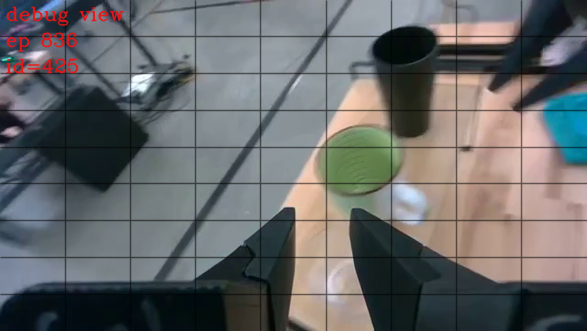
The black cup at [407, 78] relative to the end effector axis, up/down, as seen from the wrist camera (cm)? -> 3.7 cm up
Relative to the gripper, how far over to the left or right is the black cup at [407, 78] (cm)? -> 11.7 cm to the right
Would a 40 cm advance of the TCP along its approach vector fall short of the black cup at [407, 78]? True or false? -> false
